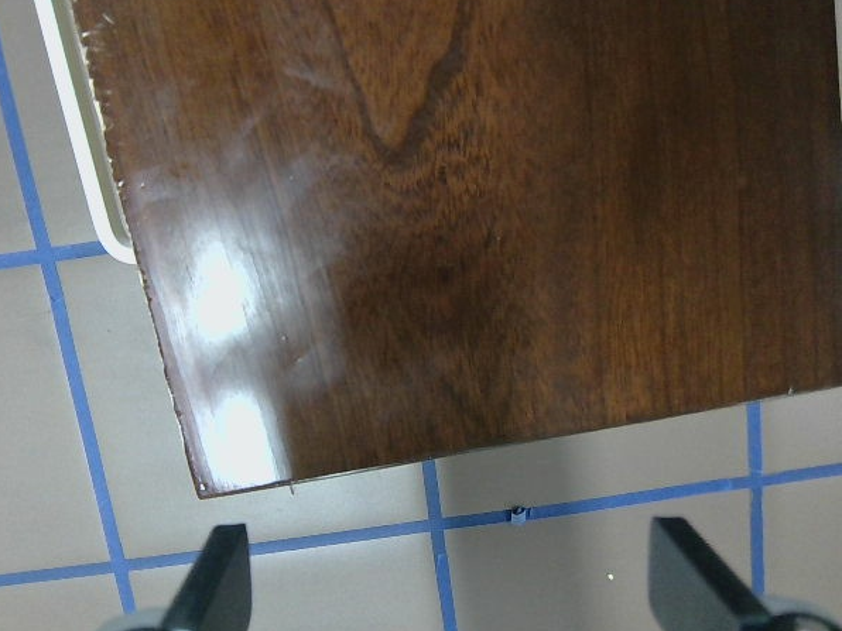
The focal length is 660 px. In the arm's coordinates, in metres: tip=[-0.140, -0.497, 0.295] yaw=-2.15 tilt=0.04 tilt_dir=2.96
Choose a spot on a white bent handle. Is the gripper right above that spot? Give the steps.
White bent handle: pixel (68, 65)
Spot straight below the gripper: (423, 412)
Gap right in the picture: about -0.145 m
Gap up in the picture: about 0.142 m
Picture right, in the arm's axes = (cos(yaw), sin(yaw)) = (cos(-2.15), sin(-2.15)) = (-0.547, -0.837)
Picture up, in the arm's axes = (-sin(yaw), cos(yaw)) = (0.837, -0.547)
Move = gap right * picture right + gap up * picture up = -0.145 * (-0.547, -0.837) + 0.142 * (0.837, -0.547) = (0.198, 0.044) m
New position = tip + move = (-0.140, -0.497) + (0.198, 0.044) = (0.058, -0.453) m
Length of the move = sqrt(0.198^2 + 0.044^2) = 0.203 m
Lined up (within 0.02 m)? 0.203 >= 0.02, so no
